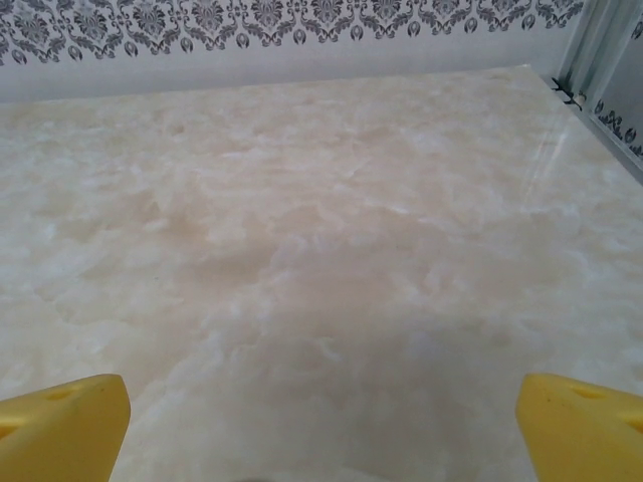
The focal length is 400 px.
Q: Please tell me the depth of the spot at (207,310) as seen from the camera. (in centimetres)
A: around 23.4cm
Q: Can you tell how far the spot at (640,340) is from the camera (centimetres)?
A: around 20.6cm
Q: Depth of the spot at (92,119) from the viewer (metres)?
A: around 0.399m
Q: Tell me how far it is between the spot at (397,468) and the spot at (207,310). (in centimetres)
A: around 13.2cm
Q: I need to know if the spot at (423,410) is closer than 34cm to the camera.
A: yes
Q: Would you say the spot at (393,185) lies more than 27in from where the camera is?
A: no
